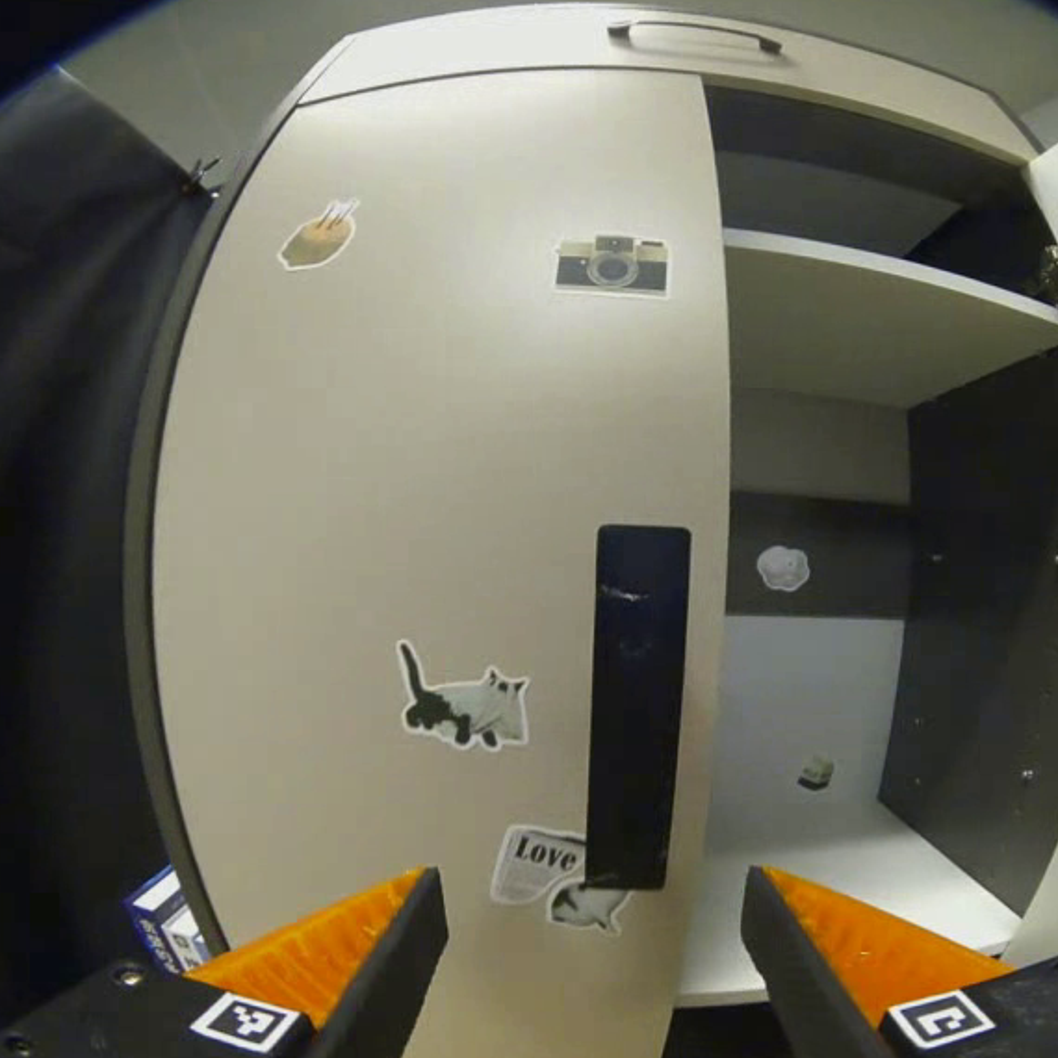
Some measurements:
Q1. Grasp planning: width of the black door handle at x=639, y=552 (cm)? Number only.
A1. 2.8

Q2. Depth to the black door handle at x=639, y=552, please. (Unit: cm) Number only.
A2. 17.7

